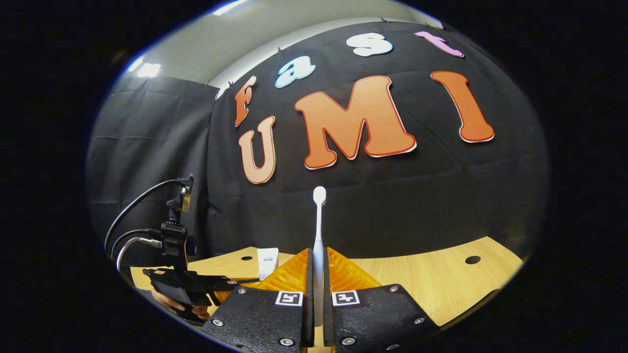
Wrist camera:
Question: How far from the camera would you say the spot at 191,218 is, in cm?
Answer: Around 71.8cm.

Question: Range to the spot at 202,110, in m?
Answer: Approximately 0.876m.

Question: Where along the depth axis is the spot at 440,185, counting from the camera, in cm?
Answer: It's 34.3cm away.

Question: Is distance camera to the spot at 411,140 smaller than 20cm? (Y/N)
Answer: N.

